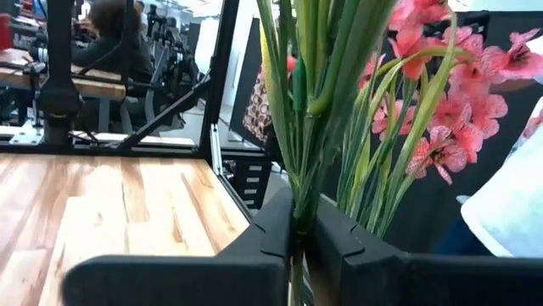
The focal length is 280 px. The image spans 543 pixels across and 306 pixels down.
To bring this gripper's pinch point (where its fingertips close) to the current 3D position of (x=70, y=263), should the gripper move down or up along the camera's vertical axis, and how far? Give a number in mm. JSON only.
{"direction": "down", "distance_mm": 128}

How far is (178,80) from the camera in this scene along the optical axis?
6.216 feet

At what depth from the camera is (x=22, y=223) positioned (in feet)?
1.381

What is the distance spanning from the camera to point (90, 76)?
1640mm

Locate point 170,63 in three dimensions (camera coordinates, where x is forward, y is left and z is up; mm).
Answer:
(1705, 642, 573)

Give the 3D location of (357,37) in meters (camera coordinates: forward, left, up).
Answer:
(0.074, -0.023, 0.032)

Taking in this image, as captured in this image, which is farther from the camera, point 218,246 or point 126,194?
point 126,194

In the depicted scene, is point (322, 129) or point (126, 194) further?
point (126, 194)

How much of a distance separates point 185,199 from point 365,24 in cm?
57.9

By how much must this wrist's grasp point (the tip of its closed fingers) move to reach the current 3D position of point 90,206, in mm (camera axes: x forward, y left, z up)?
(389, 345, -74)

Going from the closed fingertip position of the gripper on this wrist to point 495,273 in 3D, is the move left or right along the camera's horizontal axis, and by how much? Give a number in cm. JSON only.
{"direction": "right", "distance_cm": 1.9}

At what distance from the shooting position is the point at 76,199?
1.668ft

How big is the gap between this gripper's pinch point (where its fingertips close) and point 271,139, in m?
0.829

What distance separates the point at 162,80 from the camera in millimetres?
1827

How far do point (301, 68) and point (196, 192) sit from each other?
0.593m

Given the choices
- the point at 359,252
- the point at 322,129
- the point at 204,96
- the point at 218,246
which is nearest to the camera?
the point at 359,252

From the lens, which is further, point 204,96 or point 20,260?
point 204,96

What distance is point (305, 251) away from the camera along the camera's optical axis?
88 mm

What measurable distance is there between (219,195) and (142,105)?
5.322ft

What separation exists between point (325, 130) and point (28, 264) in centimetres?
45.8

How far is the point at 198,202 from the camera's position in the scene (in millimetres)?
596

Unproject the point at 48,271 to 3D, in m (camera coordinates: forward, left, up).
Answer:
(0.354, 0.292, -0.151)

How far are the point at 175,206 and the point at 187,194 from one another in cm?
5.8

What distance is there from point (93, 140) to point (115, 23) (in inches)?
57.13

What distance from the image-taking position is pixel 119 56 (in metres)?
1.751

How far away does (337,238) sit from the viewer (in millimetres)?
67

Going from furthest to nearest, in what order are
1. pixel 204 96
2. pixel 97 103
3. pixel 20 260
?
pixel 97 103 > pixel 204 96 > pixel 20 260
